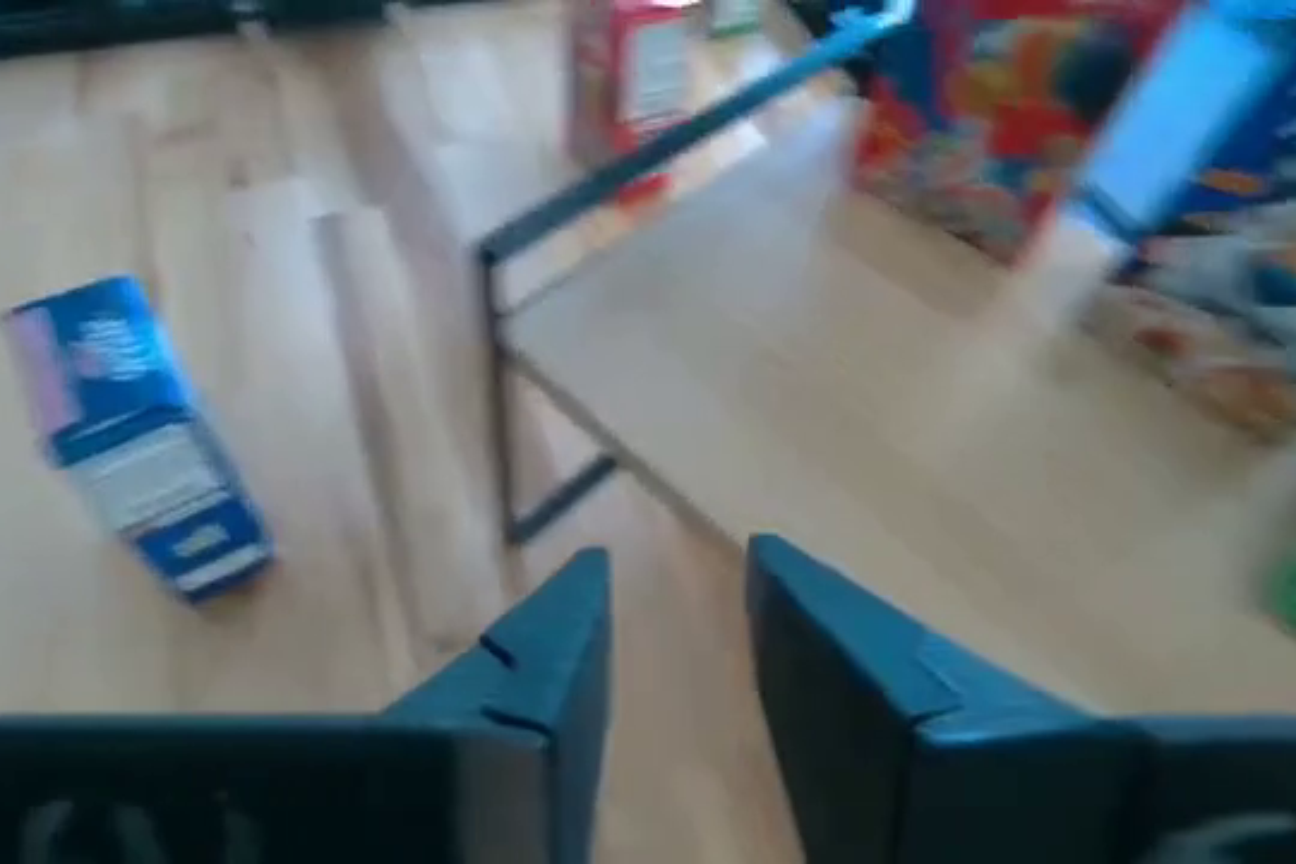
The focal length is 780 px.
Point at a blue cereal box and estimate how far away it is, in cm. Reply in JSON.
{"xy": [123, 428], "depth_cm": 24.6}
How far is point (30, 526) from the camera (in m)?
0.353
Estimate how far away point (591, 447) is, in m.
0.399
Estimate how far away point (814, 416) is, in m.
0.235
